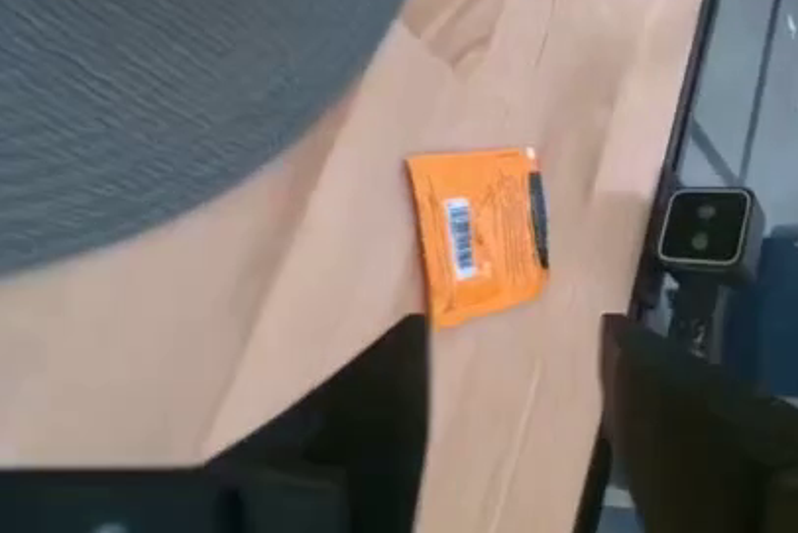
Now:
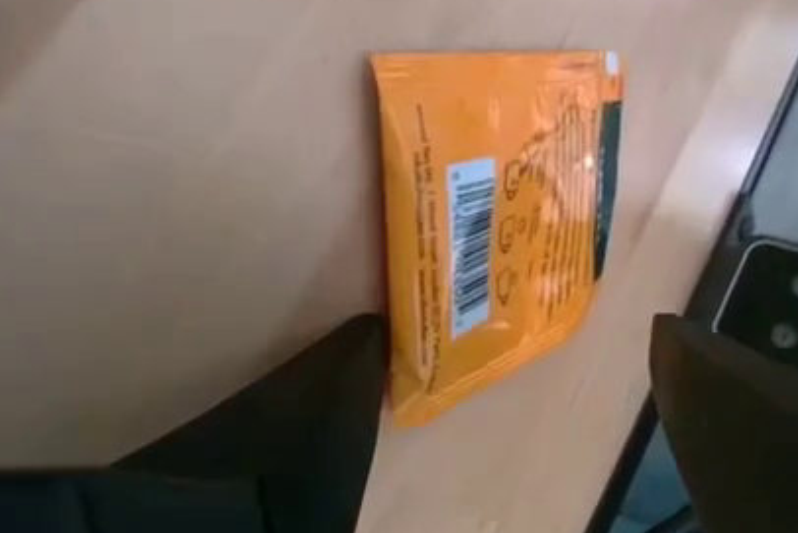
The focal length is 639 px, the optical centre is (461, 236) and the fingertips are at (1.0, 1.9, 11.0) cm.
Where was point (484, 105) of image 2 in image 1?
[459, 175]
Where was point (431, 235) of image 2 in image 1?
[440, 232]
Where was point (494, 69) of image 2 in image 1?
[461, 160]
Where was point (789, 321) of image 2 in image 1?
[700, 233]
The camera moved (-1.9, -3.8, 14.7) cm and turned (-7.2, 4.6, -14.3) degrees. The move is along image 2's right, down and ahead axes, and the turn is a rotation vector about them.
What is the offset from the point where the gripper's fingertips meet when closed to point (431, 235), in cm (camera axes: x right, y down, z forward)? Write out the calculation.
Match in image 1: (440, 232)
Lens distortion: small
With the camera's turn undone = (440, 232) rotated by (7.2, -4.6, 14.3) degrees = (400, 140)
Disparity in y = 140 - 235 = -95 px
Pixels from centre = 140 - 236 = -96 px
Depth = (focal length × move down - pixels from centre × move ahead) / disparity = (639 × (-3.8) - (-96) × 14.7) / (-95) = (-2428.2 - (-1411.2)) / (-95) = -1017 / (-95) = 10.7 cm
Right of the camera = (x - centre x) × depth / focal length = (431 - 461) × 10.7 / 639 = -0.5 cm
Down from the camera = (y - centre y) × depth / focal length = (235 - 236) × 10.7 / 639 = 0.0 cm
Offset = (right, down, depth) - fingertips = (-0.5, 0.0, 10.7) - (1.0, 1.9, 11.0) = (-1.5, -1.9, -0.3) cm
Would closing now pinch that exact spot? no
